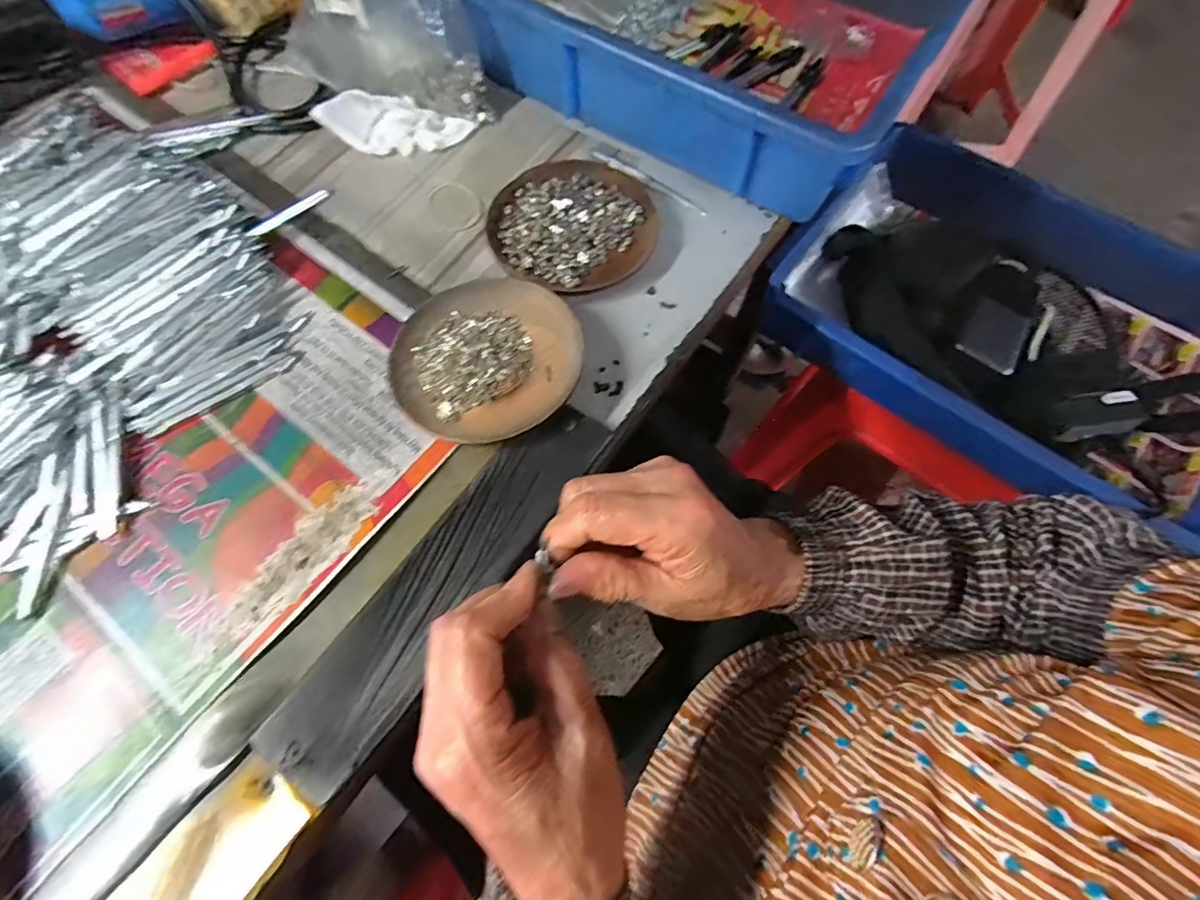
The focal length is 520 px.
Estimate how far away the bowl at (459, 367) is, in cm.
32.3
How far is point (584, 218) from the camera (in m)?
0.36
